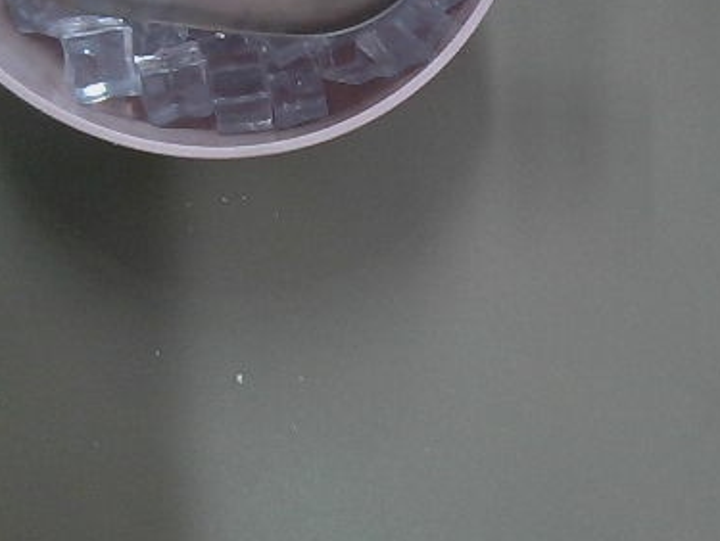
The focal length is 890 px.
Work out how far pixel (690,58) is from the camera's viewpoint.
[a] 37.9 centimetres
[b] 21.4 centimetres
a
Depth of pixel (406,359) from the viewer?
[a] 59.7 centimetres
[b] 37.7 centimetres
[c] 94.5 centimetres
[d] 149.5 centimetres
b
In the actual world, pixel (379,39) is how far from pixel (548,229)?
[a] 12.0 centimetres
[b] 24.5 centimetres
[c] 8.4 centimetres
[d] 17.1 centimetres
a
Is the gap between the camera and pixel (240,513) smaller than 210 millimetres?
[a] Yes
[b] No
b
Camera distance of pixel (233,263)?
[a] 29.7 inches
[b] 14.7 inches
b
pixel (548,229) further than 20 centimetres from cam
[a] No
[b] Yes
b
